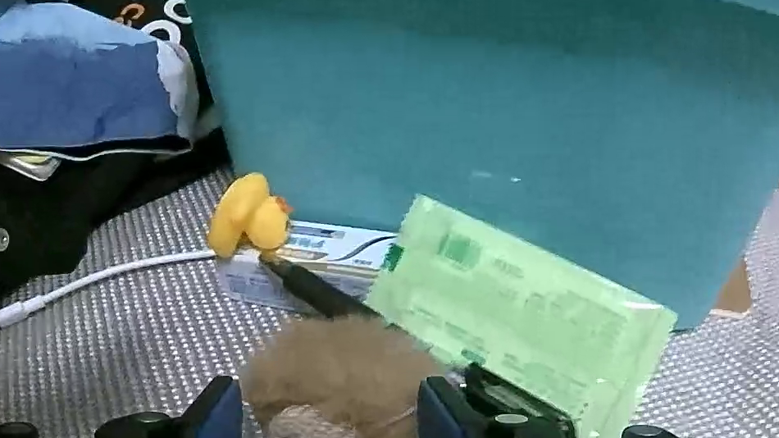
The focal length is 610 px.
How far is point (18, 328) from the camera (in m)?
0.248
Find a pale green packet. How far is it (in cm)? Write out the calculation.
Position in the image: (475, 292)
Edges: (493, 371), (549, 253)
Size in pixels = √((549 − 493)² + (371 − 253)²) = 131 px
Physical size ≈ 4.5 cm
Depth = focal length × physical size ÷ size in pixels = 610 × 4.5 ÷ 131 = 21.0 cm
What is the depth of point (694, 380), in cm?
20.3
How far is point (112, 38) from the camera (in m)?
0.349
